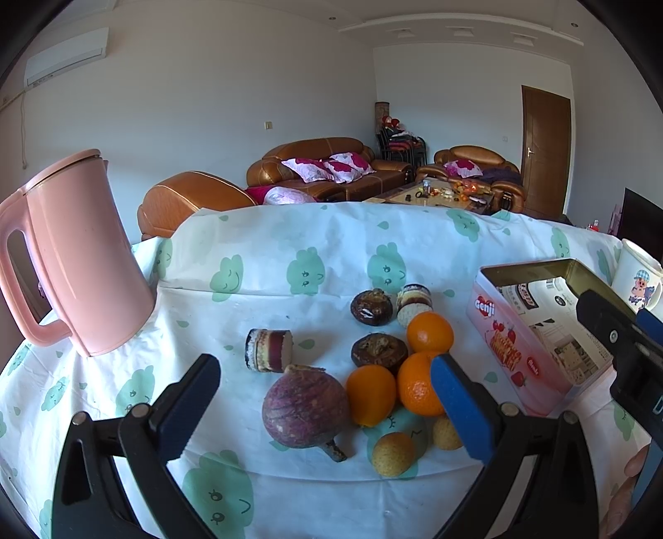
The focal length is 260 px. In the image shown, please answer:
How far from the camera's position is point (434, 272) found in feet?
0.906

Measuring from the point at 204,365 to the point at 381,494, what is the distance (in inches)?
4.69

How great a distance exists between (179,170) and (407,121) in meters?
3.707

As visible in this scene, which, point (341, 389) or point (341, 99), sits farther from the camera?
point (341, 99)

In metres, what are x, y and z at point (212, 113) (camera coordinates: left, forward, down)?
(1.072, 1.860, -1.636)

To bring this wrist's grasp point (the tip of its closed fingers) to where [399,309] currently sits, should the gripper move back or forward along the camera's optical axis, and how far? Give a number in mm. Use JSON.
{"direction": "forward", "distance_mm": 78}

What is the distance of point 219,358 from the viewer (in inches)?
7.78

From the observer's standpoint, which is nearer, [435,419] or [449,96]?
[435,419]

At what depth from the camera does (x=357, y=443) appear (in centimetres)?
13.5

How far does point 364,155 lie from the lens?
10.766 feet

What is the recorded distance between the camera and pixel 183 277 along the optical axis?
0.299 meters

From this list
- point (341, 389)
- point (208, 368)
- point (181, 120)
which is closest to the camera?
point (208, 368)

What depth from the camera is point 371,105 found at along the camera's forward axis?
3578 mm

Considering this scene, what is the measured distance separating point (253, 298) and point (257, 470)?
0.596 ft

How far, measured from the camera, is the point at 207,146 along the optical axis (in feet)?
6.474

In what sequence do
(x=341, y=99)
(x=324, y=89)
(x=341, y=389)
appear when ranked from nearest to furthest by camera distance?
(x=341, y=389) → (x=324, y=89) → (x=341, y=99)

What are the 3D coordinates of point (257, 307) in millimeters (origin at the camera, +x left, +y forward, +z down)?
(69, 257, 24)

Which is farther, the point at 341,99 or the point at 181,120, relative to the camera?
the point at 341,99

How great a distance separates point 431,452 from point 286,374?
0.104 m

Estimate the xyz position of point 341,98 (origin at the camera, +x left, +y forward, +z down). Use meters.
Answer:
(-0.250, 3.030, -2.739)

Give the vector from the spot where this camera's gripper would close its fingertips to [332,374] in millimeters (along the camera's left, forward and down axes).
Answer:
(-7, 55, 35)

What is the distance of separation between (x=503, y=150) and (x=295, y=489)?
456.0cm

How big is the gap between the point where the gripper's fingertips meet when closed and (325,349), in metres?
0.079

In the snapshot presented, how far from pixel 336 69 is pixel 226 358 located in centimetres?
412.1

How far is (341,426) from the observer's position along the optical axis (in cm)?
12.2

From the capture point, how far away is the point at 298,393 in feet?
0.397

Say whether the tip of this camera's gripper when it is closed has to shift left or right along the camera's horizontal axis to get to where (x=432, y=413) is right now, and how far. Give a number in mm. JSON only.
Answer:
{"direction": "right", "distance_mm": 65}
